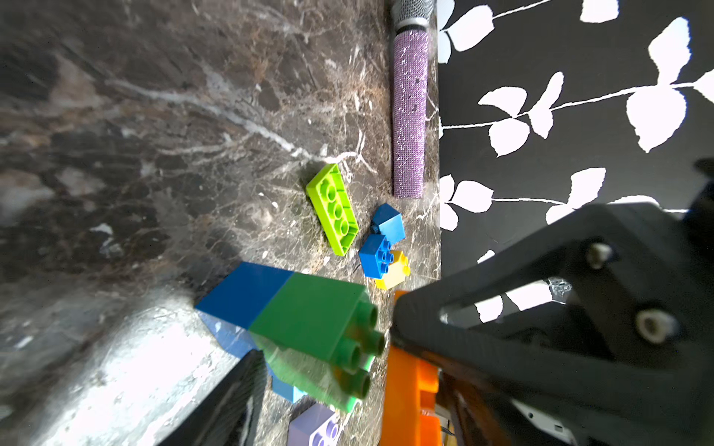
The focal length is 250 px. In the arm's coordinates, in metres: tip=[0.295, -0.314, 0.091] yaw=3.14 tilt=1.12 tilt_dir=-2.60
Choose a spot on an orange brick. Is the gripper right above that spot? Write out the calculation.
Orange brick: at (409, 389)
Spot straight below the gripper: (350, 357)
Offset right in the picture ~ -0.013 m (as if seen from straight overhead; perspective puts the point's pixel right of the landing spot)
Offset up in the picture ~ 0.004 m
Picture right, in the arm's axes = (cos(yaw), sin(yaw)) = (cos(3.14), sin(3.14)) = (-1.000, 0.002)
Picture up, in the arm's axes = (-sin(yaw), cos(yaw)) = (-0.002, -1.000)
Move = offset right * picture right + offset up * picture up = -0.013 * (-1.000, 0.002) + 0.004 * (-0.002, -1.000) = (0.013, -0.004) m
Goal = tip + move = (0.295, -0.314) + (0.013, -0.004) = (0.308, -0.318) m
Length of the move = sqrt(0.013**2 + (-0.004)**2) = 0.014 m
Lined up (within 0.02 m)? 0.014 < 0.02, so yes
